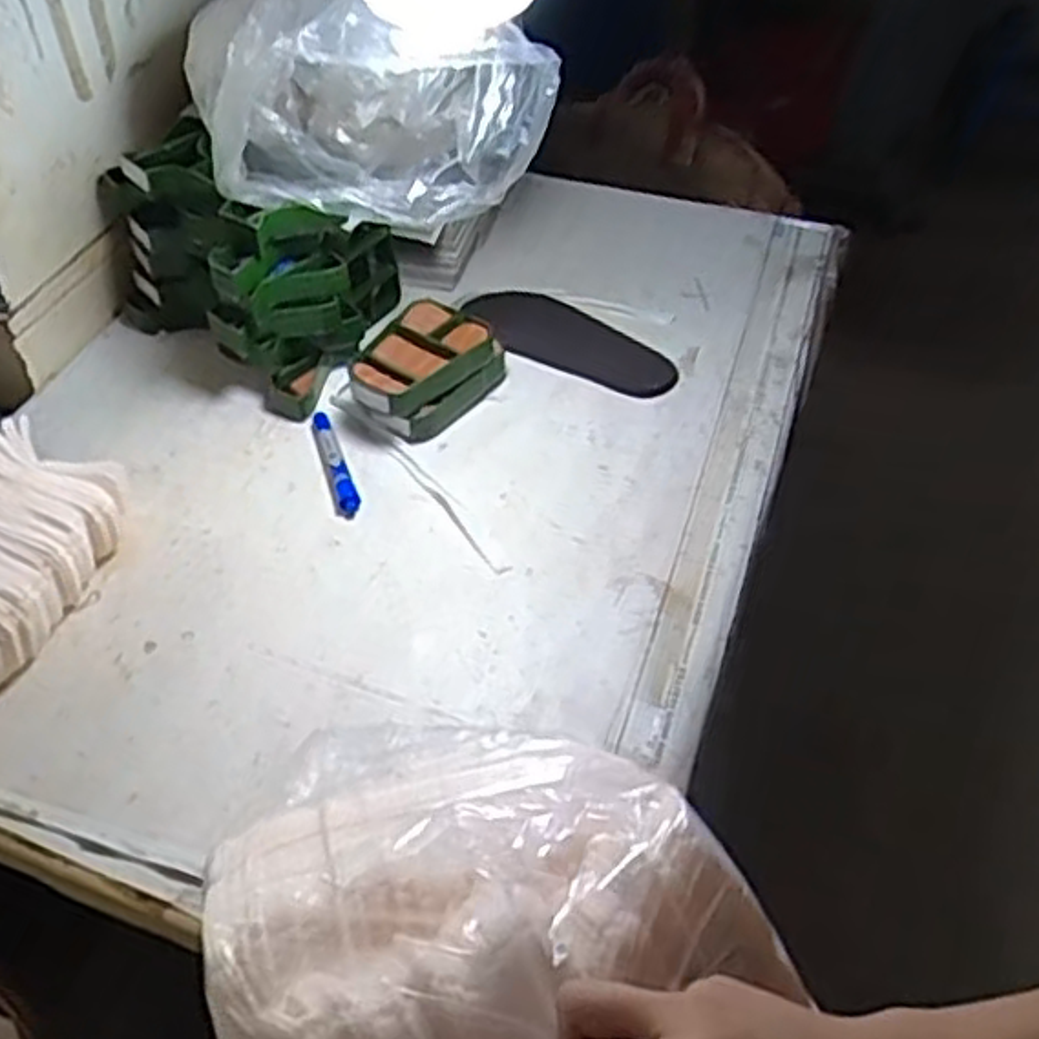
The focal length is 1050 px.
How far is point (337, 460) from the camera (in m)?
0.997
